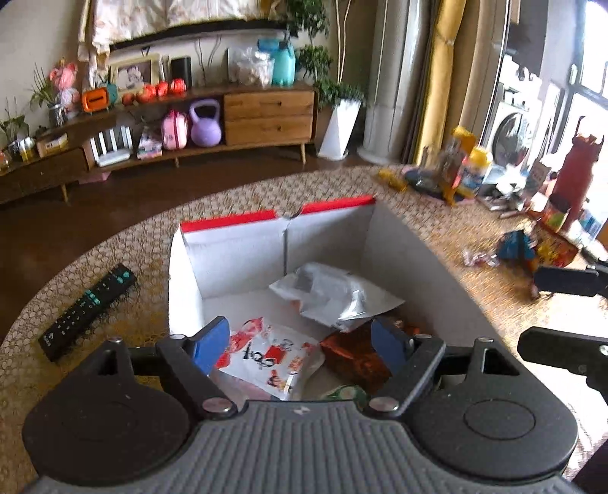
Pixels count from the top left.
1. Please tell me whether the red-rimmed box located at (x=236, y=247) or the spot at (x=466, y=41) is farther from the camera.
spot at (x=466, y=41)
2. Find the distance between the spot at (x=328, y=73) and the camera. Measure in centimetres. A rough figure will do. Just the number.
145
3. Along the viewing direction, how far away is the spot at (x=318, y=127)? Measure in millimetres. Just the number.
1592
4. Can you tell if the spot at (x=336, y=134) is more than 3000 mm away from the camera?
No
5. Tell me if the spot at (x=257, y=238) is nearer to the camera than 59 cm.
Yes
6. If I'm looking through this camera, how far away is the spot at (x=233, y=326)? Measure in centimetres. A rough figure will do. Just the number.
29
